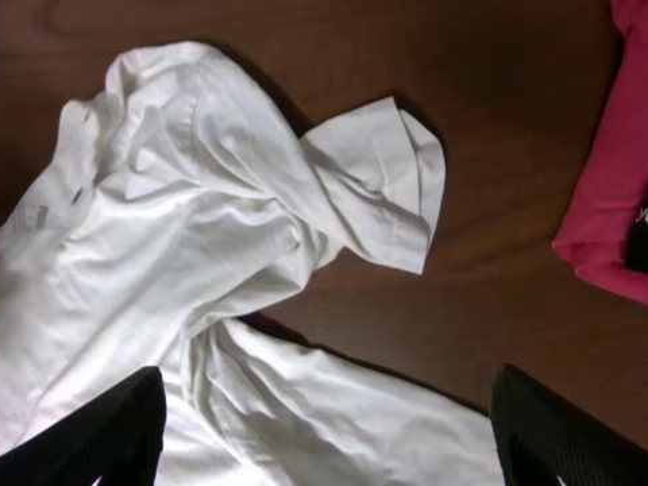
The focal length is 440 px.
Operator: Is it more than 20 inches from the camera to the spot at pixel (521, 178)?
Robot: no
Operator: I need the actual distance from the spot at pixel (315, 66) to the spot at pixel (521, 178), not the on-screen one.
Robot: 6 inches
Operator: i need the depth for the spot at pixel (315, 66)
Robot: 12 inches
